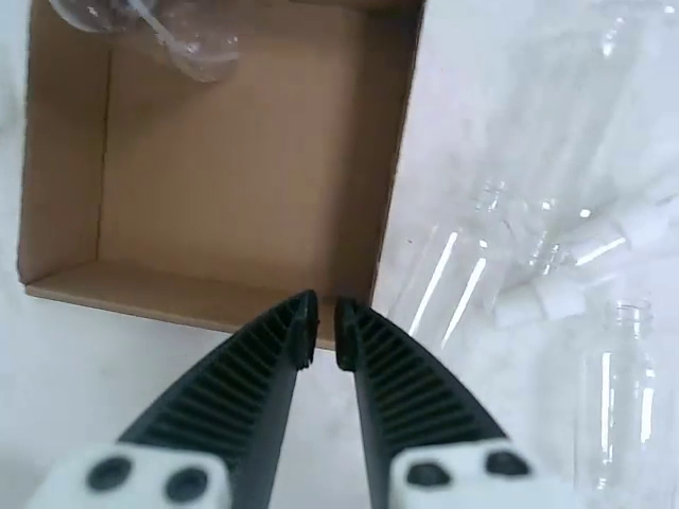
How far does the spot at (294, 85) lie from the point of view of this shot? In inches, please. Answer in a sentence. The spot at (294, 85) lies at roughly 9.2 in from the camera.
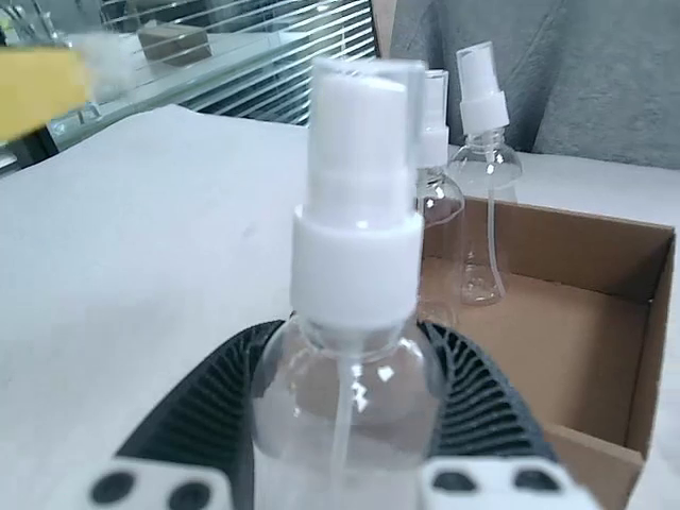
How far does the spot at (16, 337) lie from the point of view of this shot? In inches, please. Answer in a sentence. The spot at (16, 337) lies at roughly 14.2 in from the camera.
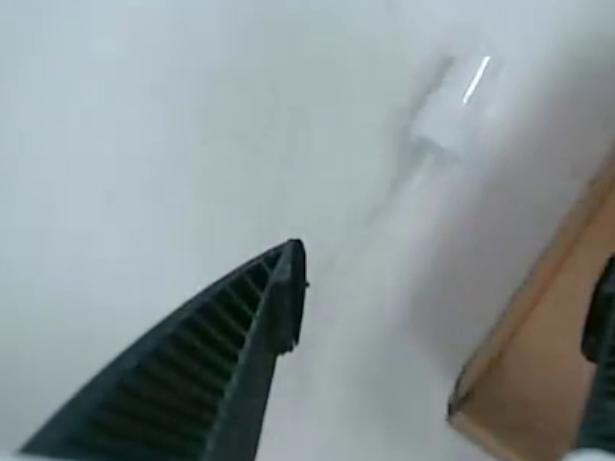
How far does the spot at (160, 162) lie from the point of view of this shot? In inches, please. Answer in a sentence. The spot at (160, 162) lies at roughly 11.6 in from the camera.
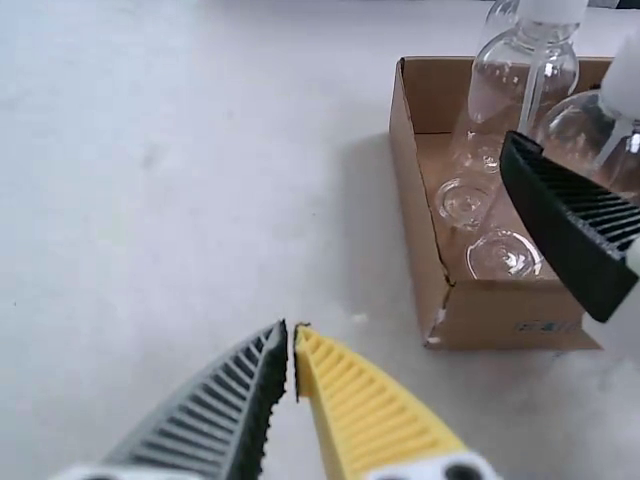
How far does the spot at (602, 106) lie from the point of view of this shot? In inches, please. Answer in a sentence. The spot at (602, 106) lies at roughly 5.5 in from the camera.
